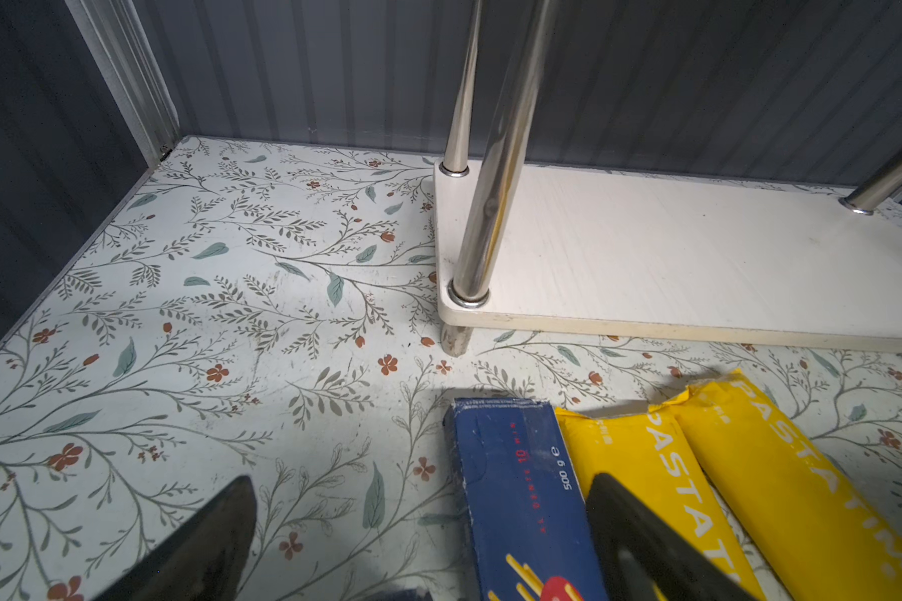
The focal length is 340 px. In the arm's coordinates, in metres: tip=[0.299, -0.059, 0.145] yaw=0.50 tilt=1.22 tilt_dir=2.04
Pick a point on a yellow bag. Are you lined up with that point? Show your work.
Yellow bag: pixel (803, 541)
Going straight down, the gripper lands at: (399, 570)
Offset right in the picture ≈ 0.233 m
Offset up in the picture ≈ 0.009 m
Picture right, in the arm's axes = (cos(yaw), sin(yaw)) = (cos(0.50), sin(0.50)) = (0.878, 0.479)
Picture up, in the arm's axes = (-sin(yaw), cos(yaw)) = (-0.479, 0.878)
Move = offset right · picture right + offset up · picture up = 0.233 · (0.878, 0.479) + 0.009 · (-0.479, 0.878) = (0.200, 0.120) m
Target = tip + move = (0.299, -0.059) + (0.200, 0.120) = (0.499, 0.061) m
Distance to move = √(0.200² + 0.120²) = 0.233 m
Lined up (within 0.02 m)? 0.233 ≥ 0.02, so no
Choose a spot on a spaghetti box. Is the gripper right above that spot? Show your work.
Spaghetti box: pixel (536, 558)
Going straight down, the gripper lands at: (399, 570)
Offset right in the picture ≈ 0.068 m
Offset up in the picture ≈ 0.001 m
Picture right, in the arm's axes = (cos(yaw), sin(yaw)) = (cos(0.50), sin(0.50)) = (0.878, 0.479)
Picture up, in the arm's axes = (-sin(yaw), cos(yaw)) = (-0.479, 0.878)
Move = offset right · picture right + offset up · picture up = 0.068 · (0.878, 0.479) + 0.001 · (-0.479, 0.878) = (0.059, 0.033) m
Target = tip + move = (0.299, -0.059) + (0.059, 0.033) = (0.358, -0.026) m
Distance to move = √(0.059² + 0.033²) = 0.068 m
Lined up (within 0.02 m)? 0.068 ≥ 0.02, so no
